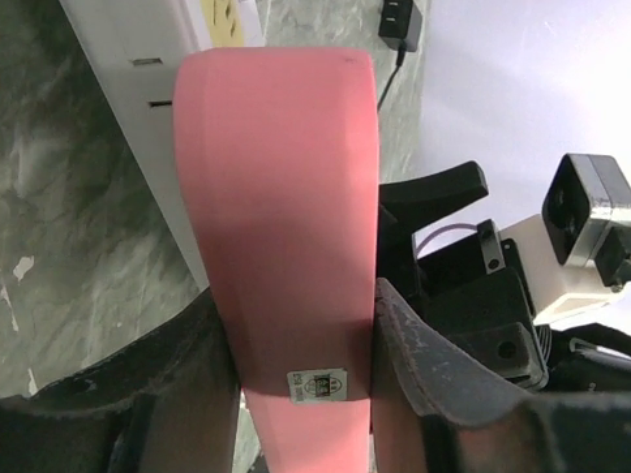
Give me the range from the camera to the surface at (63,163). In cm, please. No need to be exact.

19 centimeters

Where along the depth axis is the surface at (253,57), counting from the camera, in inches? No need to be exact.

3 inches

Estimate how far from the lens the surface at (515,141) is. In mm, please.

739 millimeters

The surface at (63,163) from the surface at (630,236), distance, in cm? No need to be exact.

23 centimeters

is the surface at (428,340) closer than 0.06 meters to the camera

no

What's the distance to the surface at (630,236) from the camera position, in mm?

236 millimeters

